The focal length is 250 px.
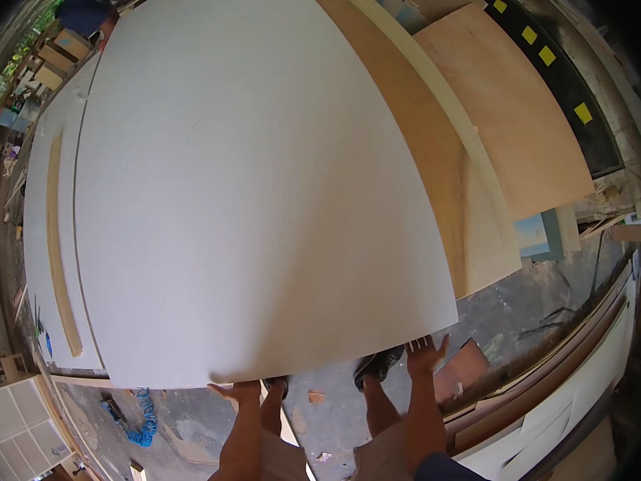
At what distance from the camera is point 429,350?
577 mm

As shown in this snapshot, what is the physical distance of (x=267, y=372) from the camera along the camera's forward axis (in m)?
0.61

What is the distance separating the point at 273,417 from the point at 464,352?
31.51 inches

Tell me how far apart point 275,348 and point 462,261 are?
1.844 feet

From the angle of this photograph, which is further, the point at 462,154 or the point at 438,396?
the point at 438,396

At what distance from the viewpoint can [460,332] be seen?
85.7 cm

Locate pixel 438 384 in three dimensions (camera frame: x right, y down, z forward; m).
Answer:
(0.516, 0.597, 0.839)

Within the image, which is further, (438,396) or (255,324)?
(438,396)

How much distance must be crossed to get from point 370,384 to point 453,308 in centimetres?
40.4

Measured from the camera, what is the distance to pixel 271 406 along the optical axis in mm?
680

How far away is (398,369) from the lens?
33.41 inches

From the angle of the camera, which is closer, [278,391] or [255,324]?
[255,324]

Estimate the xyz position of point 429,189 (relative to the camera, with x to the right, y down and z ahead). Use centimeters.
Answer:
(28.6, -13.5, 59.7)

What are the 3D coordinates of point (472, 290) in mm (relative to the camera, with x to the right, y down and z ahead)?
(421, 129, 579)

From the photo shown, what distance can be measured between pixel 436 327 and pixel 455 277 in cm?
13.9

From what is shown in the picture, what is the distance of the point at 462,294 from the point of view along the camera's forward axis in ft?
1.88

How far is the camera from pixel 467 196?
582 mm

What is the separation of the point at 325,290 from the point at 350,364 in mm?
415

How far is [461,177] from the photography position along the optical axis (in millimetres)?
591

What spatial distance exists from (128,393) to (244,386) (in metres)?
1.04

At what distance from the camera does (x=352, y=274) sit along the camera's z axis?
622 mm
